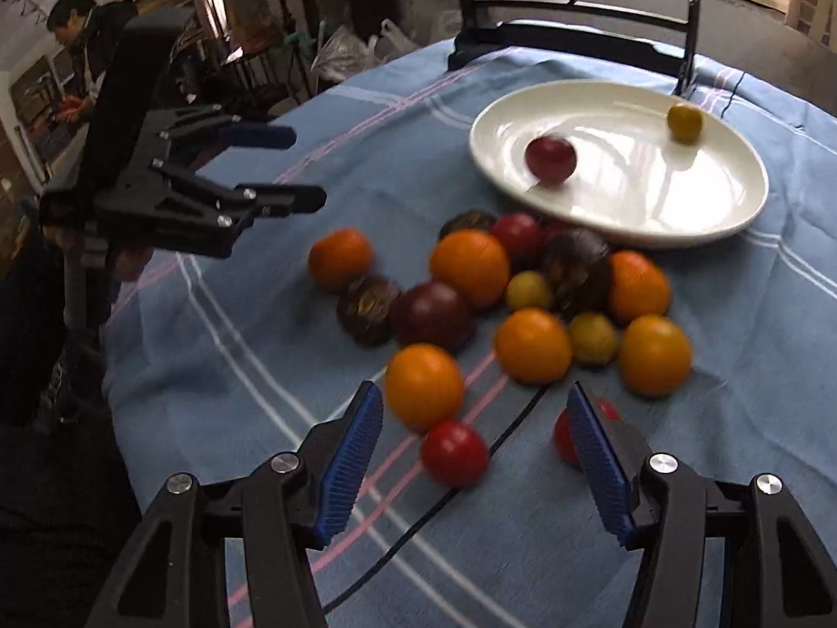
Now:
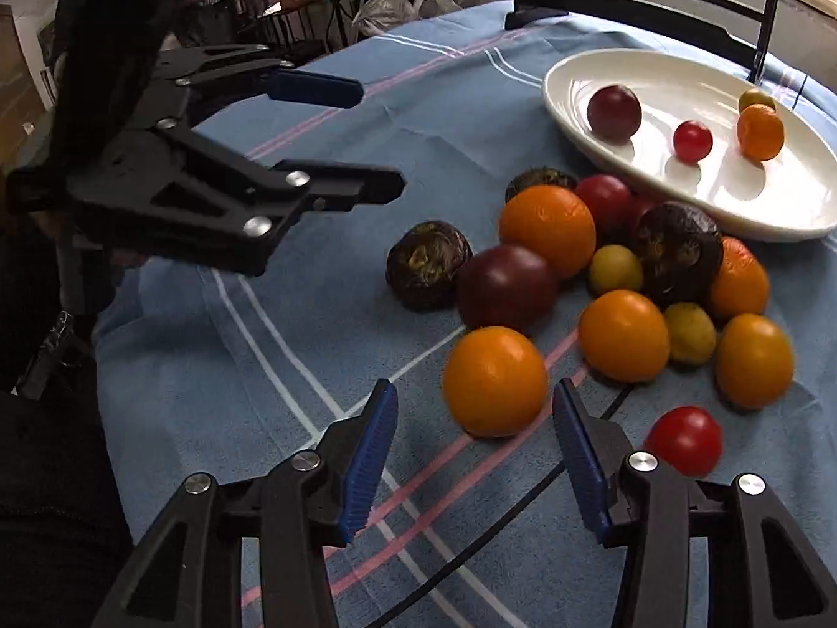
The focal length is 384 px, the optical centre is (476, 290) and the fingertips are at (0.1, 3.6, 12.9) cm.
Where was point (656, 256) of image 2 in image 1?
[557, 278]
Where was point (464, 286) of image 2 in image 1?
[398, 319]
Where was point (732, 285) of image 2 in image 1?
[628, 294]
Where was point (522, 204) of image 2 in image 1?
[442, 249]
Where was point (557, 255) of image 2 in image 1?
[471, 287]
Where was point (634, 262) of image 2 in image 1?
[543, 284]
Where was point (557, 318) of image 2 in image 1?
[482, 336]
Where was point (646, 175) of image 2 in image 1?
[551, 208]
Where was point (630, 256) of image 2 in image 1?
[540, 279]
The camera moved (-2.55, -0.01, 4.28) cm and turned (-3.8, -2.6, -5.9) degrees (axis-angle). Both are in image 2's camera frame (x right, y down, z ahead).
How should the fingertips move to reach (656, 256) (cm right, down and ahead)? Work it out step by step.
Match in image 1: (557, 278)
Lens distortion: too large to triangulate
Depth by eye ≈ 15.3 cm
Right of the camera ≈ 7.8 cm
Down from the camera ≈ -1.5 cm
From the fingertips = (right, down, depth) - fingertips = (7.8, -1.5, 15.3) - (0.1, 3.6, 12.9) = (7.7, -5.1, 2.4) cm
Would closing now pinch that exact spot? no
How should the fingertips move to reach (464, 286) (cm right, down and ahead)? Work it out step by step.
Match in image 1: (398, 319)
Lens distortion: small
Corrected for the turn = (398, 319) rotated by (3.8, 2.6, 5.9) degrees = (415, 286)
Disparity in x = 415 - 464 = -49 px
Pixels from centre = 415 - 476 = -61 px
Depth = (focal length × move right - pixels from centre × move ahead) / disparity = (384 × (-2.55) - (-61) × 4.28) / (-49) = (-979.2 - (-261.08)) / (-49) = -718.12 / (-49) = 14.7 cm
Right of the camera = (x - centre x) × depth / focal length = (464 - 476) × 14.7 / 384 = -0.5 cm
Down from the camera = (y - centre y) × depth / focal length = (286 - 290) × 14.7 / 384 = -0.2 cm
From the fingertips = (right, down, depth) - fingertips = (-0.5, -0.2, 14.7) - (0.1, 3.6, 12.9) = (-0.6, -3.8, 1.8) cm
Would closing now pinch that exact spot? no
